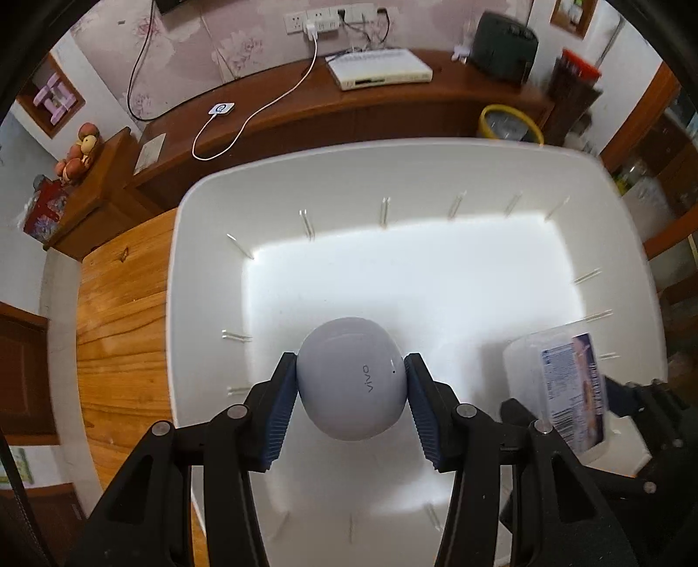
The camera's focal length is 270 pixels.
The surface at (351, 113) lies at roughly 70 cm from the camera.
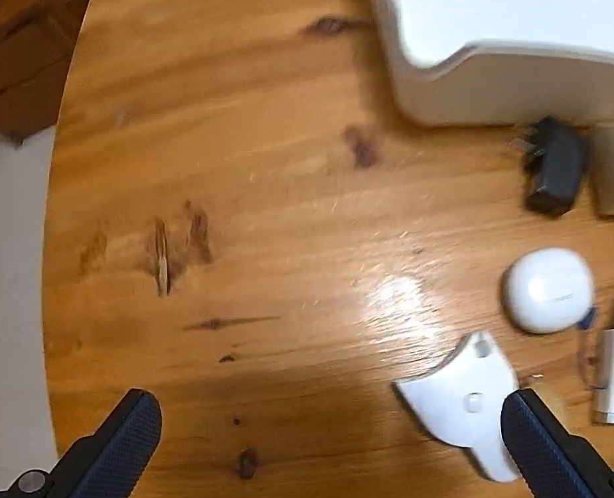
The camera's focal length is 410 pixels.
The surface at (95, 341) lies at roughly 23 cm from the camera.
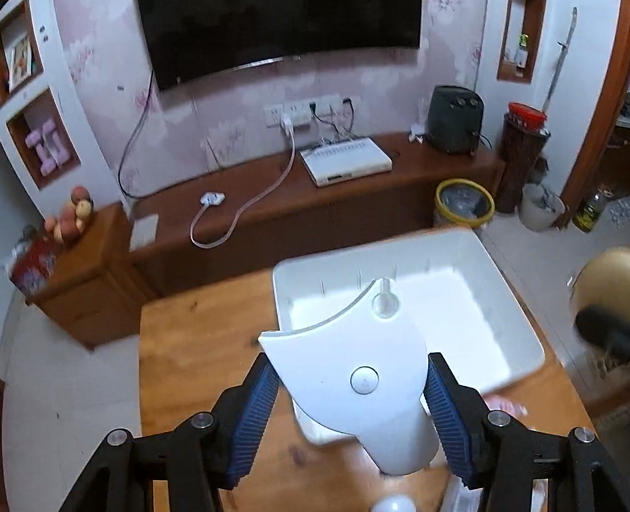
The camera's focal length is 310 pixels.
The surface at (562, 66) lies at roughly 94 cm from the camera.
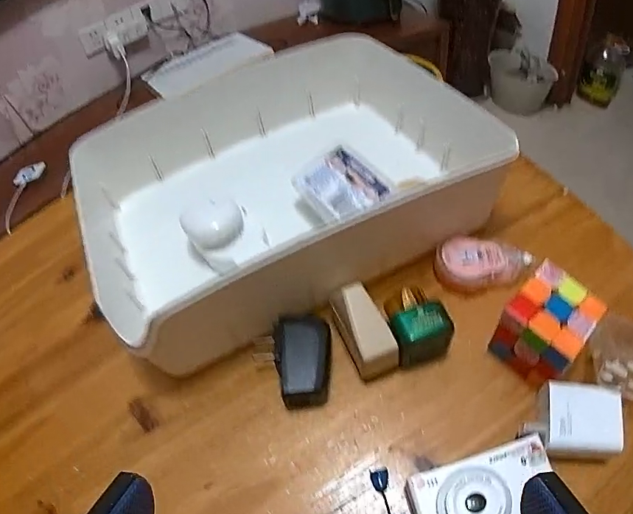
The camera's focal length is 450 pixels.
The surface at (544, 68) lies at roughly 144 cm from the camera.
